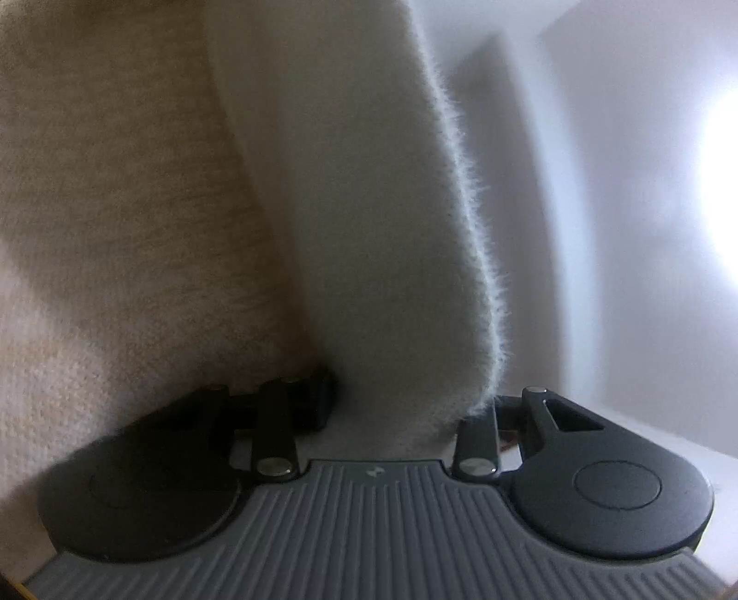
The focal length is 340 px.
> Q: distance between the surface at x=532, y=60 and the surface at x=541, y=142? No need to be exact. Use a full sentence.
Measured in 3D, the distance from the surface at x=532, y=60 to the surface at x=541, y=142 is 67 cm.
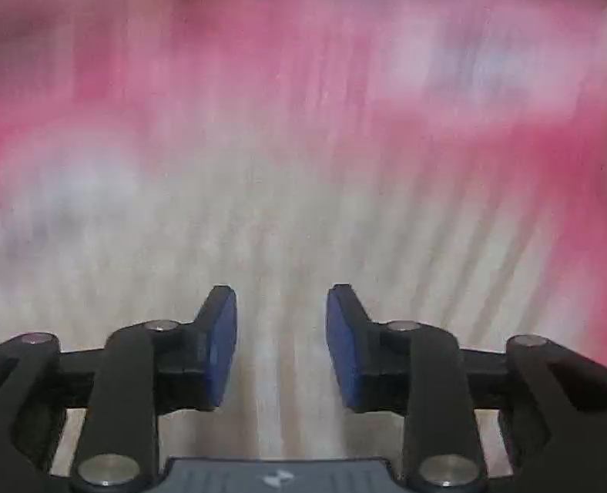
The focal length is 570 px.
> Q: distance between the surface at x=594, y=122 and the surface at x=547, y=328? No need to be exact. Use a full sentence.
Measured in 3D, the distance from the surface at x=594, y=122 to the surface at x=547, y=328 is 25 cm.
